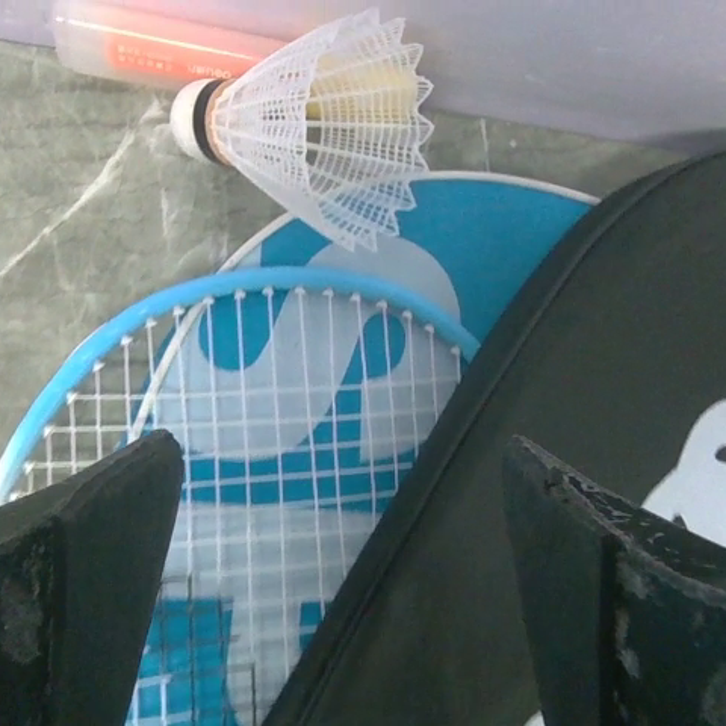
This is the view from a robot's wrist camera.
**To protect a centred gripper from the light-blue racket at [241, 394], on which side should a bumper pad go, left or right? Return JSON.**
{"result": "left"}

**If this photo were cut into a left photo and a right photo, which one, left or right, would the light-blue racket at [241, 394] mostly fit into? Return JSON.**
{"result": "left"}

